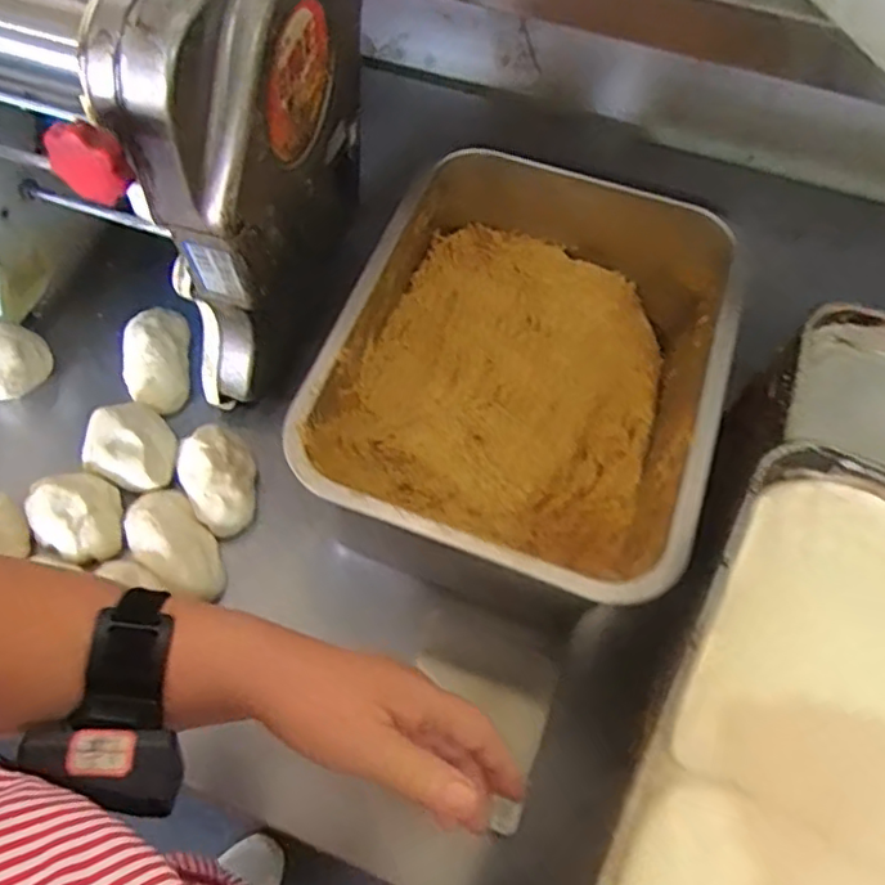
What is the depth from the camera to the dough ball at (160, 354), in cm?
68.6
